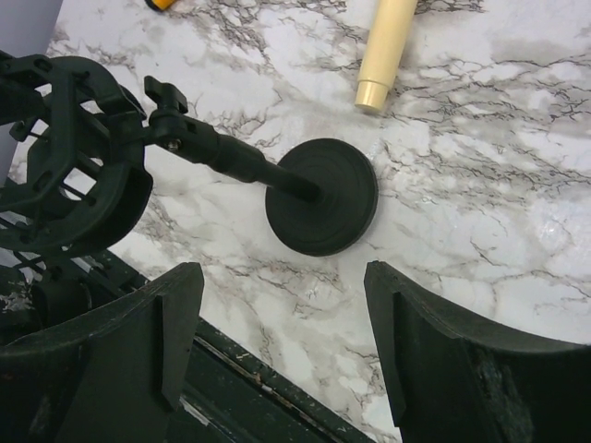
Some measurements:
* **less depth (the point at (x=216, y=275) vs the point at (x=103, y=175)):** point at (x=103, y=175)
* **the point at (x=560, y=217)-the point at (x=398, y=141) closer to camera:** point at (x=560, y=217)
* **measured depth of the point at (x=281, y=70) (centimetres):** 37.2
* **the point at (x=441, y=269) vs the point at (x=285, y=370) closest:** point at (x=441, y=269)
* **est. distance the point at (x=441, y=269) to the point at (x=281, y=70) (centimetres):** 25.0
